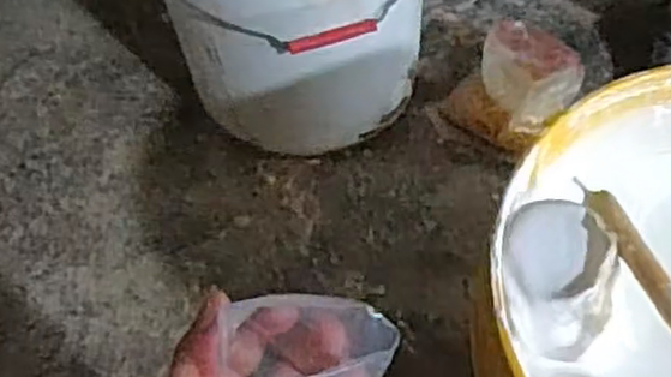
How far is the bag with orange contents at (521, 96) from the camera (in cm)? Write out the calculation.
Opposite edges: (551, 33), (482, 143)
Actual span ≈ 14.8 cm
Apparent span = √((551 − 482)² + (143 − 33)²) = 130 px
Focal length ≈ 850 px
Depth = focal length × actual span ÷ apparent span = 850 × 14.8 ÷ 130 = 96.8 cm
